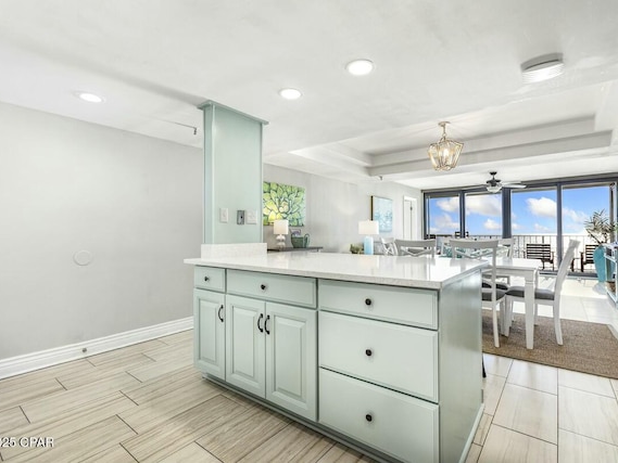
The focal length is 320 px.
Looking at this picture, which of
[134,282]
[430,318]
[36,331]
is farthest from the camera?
[134,282]

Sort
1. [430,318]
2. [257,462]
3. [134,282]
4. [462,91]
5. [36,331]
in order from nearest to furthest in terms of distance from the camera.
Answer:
[430,318]
[257,462]
[462,91]
[36,331]
[134,282]

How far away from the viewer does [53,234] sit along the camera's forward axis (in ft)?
9.58

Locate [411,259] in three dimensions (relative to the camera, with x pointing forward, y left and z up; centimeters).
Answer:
(230, -76, -21)

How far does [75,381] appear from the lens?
256 cm

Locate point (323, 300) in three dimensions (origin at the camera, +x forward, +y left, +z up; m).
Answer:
(1.66, -0.08, -0.37)

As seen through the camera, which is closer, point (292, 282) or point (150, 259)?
point (292, 282)

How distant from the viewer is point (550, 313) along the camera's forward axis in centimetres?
412

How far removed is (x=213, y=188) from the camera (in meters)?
2.65

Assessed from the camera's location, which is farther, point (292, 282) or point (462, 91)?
point (462, 91)

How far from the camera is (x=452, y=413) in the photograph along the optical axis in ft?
4.57

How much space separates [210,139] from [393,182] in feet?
20.4

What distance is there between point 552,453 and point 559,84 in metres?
2.38

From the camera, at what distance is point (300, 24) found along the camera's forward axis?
165 centimetres

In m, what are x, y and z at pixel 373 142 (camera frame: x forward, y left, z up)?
(5.00, -1.03, 1.42)

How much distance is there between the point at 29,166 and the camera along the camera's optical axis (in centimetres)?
279

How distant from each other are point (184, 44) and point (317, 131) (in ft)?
5.63

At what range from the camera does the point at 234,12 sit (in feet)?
5.15

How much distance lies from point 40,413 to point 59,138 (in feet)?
7.38

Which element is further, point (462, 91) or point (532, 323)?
point (532, 323)

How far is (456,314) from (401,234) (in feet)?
23.8

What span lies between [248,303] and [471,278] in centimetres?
135

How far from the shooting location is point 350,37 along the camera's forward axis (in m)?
1.74
